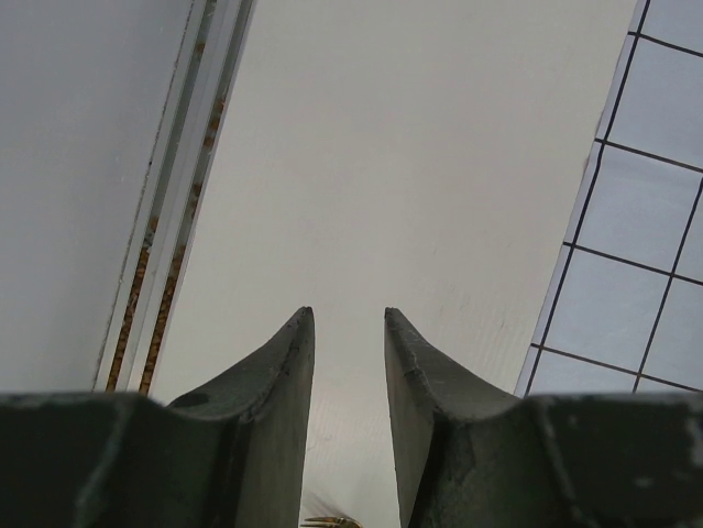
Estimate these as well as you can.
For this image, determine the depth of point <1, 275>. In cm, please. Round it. 32 centimeters from the camera.
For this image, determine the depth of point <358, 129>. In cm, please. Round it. 32 centimeters from the camera.
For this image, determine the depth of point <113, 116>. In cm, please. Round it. 34 centimeters from the camera.
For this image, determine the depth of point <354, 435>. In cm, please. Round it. 34 centimeters from the camera.
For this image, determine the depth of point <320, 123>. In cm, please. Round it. 32 centimeters from the camera.
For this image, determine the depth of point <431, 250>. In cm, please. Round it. 33 centimeters from the camera.
